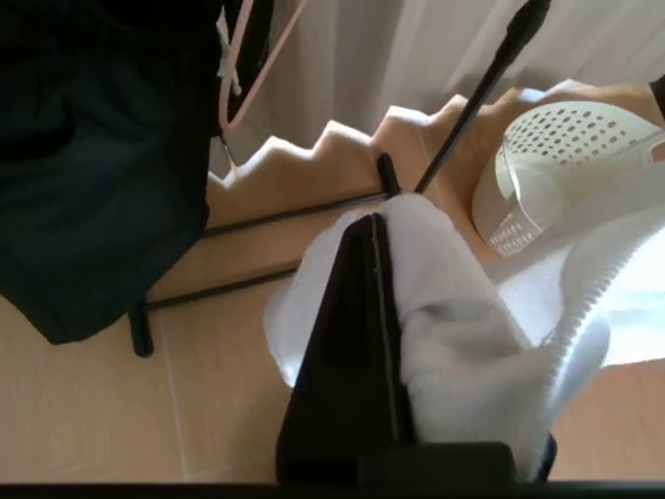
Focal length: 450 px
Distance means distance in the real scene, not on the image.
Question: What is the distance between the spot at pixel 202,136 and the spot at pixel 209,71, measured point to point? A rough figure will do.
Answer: about 9 centimeters

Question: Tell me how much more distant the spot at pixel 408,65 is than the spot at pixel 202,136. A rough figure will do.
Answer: about 60 centimeters

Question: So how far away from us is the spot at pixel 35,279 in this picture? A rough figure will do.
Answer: about 45 centimeters

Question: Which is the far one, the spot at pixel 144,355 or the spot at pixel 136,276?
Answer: the spot at pixel 144,355

